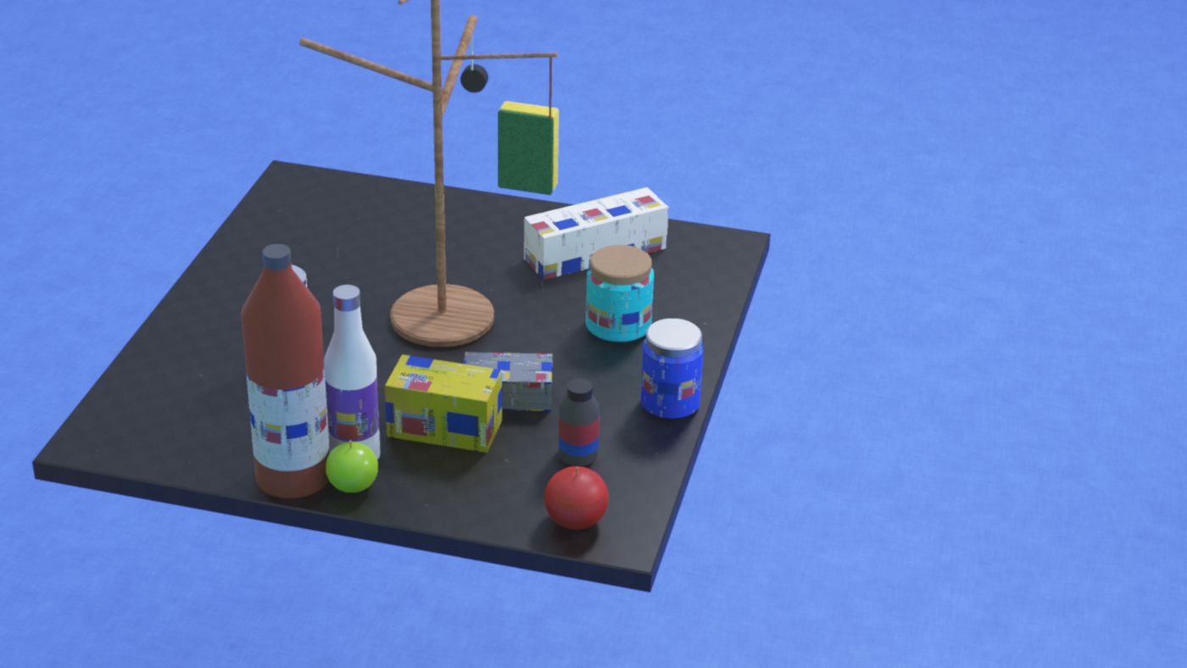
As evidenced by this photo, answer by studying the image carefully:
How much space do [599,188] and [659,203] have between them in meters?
1.801

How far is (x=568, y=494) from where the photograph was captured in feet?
7.458

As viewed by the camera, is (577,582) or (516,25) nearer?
(577,582)

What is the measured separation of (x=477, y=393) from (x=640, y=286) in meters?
0.304

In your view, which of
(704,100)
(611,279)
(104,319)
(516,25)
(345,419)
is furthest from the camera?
(516,25)

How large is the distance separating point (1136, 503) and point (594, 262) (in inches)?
59.78

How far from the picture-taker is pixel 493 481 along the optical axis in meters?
2.385

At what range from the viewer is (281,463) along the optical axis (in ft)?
7.613

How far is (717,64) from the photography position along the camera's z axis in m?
5.130

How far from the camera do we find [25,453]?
12.221 feet

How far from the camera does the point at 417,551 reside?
11.552 ft

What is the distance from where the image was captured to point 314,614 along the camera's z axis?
338.0 centimetres

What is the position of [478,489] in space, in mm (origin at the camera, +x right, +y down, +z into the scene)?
(-135, 183, 2371)

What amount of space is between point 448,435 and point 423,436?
3.2 centimetres

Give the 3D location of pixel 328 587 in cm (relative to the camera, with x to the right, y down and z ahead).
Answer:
(-45.2, 43.3, 343.6)

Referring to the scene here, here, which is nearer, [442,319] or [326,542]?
[442,319]

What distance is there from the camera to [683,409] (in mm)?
2484
